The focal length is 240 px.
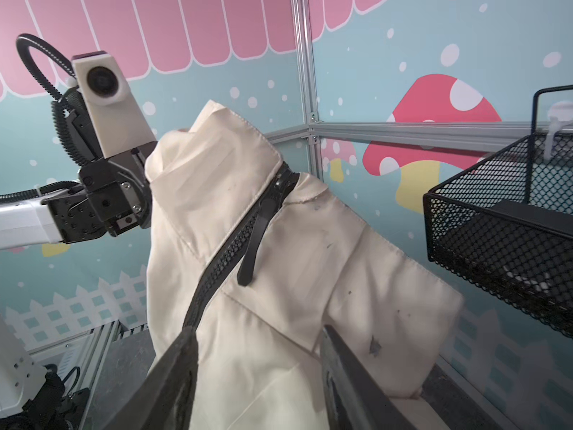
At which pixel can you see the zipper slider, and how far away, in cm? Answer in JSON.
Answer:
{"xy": [284, 179], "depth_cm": 15.1}

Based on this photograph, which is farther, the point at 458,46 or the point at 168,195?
the point at 458,46

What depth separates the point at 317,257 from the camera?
0.15 m

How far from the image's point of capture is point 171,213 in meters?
0.15

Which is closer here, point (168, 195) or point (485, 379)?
point (168, 195)

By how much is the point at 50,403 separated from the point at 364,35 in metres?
0.88

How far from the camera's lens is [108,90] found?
0.19 meters

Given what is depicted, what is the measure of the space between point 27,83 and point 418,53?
0.80 m

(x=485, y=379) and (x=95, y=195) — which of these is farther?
(x=485, y=379)

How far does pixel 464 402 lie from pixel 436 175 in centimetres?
37.4

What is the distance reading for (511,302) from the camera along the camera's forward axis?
0.23 metres

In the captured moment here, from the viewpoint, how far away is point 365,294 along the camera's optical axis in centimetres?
14.5

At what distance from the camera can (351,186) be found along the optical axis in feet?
2.26

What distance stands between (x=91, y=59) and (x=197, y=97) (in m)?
0.48

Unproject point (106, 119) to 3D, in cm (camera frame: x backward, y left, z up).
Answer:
(-19.4, 15.9, 7.9)

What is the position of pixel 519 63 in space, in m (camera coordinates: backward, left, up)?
(-0.323, -0.281, 0.173)

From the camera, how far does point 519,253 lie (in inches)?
8.16

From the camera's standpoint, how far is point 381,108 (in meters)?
0.52
